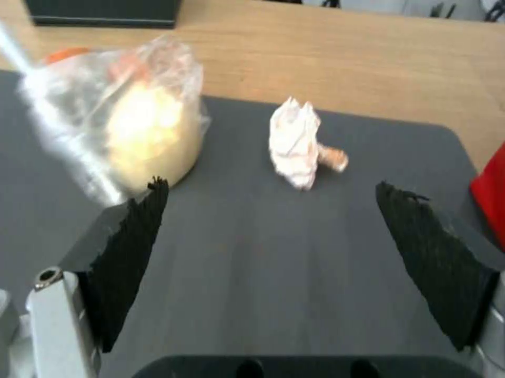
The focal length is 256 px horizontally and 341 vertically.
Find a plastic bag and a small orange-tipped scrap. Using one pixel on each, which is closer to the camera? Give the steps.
Plastic bag: at (132, 126), depth ≈ 17.9 cm
Small orange-tipped scrap: at (332, 158), depth ≈ 21.6 cm
Depths: 17.9 < 21.6
Closer to the camera: plastic bag
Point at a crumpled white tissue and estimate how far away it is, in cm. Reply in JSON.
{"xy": [295, 141], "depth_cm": 20.6}
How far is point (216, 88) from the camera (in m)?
0.302
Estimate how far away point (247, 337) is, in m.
0.158
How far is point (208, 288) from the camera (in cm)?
17.1
